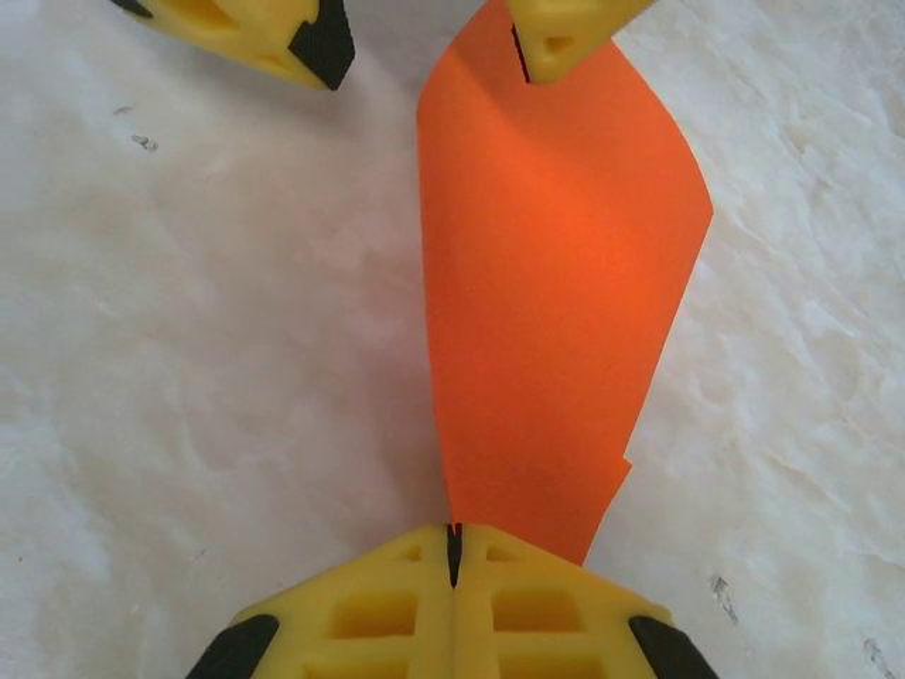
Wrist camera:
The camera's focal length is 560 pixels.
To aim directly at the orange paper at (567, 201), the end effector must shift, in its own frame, up.
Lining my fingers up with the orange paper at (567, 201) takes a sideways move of 33 millimetres to the right.
